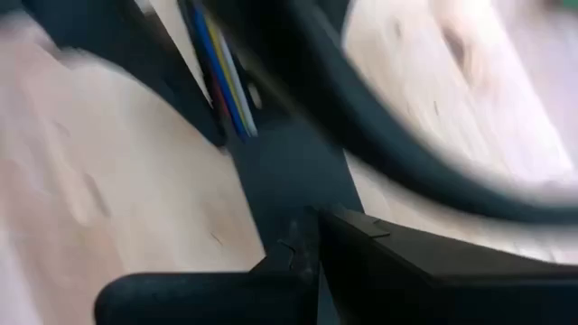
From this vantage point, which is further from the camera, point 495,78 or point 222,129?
point 495,78

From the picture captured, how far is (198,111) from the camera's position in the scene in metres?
0.133

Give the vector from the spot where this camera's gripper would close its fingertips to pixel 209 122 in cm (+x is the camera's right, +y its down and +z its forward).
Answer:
(-4.8, -3.8, 2.8)

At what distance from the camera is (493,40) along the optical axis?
0.678ft

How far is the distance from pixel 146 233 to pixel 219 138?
0.270ft

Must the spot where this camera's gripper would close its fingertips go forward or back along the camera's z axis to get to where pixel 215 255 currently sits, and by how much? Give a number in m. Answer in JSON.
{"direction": "forward", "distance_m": 0.070}

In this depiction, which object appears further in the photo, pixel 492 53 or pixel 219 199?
pixel 492 53

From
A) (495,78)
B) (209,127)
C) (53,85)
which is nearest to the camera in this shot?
(209,127)

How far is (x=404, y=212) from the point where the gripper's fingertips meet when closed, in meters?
0.104

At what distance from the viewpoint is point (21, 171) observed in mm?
175

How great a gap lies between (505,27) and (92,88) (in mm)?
284

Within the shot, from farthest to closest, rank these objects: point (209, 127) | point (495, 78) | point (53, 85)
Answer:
point (495, 78)
point (53, 85)
point (209, 127)

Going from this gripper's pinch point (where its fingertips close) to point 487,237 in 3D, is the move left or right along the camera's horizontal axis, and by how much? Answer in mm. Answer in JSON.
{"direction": "right", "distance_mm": 120}

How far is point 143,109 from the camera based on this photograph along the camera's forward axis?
18.4 cm

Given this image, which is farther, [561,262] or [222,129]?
[561,262]

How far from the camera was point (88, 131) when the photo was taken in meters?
0.180

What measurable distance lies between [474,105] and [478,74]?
0.89 inches

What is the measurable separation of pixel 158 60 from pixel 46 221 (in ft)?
0.447

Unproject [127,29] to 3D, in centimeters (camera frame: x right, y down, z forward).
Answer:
(-5.4, -4.5, 9.7)

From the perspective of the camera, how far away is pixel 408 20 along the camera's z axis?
0.667ft

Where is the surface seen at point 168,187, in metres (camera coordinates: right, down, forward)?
(-0.075, 0.014, 0.181)

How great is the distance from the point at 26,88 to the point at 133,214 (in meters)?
0.103

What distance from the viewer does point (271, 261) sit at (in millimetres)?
63

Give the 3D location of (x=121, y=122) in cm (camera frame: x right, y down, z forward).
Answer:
(-10.5, -2.6, 18.2)

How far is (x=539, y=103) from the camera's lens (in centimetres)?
20.4

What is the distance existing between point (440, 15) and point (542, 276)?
218mm

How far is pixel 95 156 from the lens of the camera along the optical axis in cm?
17.9
